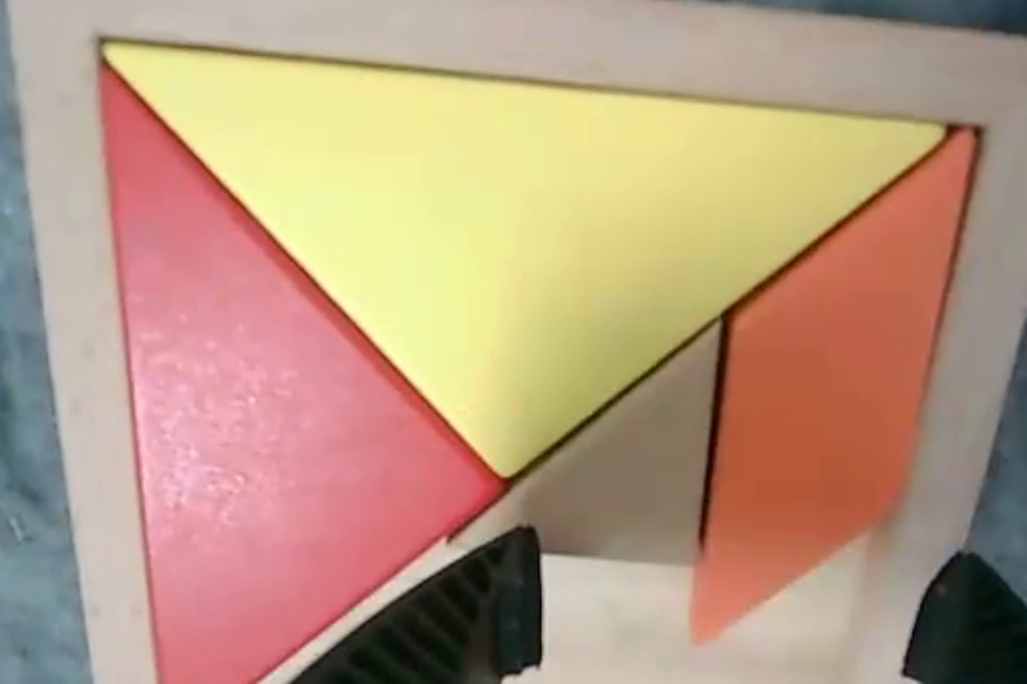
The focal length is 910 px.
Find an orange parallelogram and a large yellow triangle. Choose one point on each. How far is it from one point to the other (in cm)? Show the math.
Orange parallelogram: pixel (824, 377), depth ≈ 12.1 cm
Large yellow triangle: pixel (512, 236), depth ≈ 11.6 cm
Offset across the image ≈ 4.5 cm
Depth offset = 12.1 − 11.6 = 0.5 cm
Distance = √(offset across the image² + depth offset²) = √(4.5² + 0.5²) = 4.5 cm
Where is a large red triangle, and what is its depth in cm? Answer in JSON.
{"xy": [252, 435], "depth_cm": 12.7}
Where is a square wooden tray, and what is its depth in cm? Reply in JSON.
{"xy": [554, 25], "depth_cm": 10.8}
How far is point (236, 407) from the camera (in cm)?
12.5
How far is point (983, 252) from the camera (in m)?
0.12
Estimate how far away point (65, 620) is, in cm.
14.6
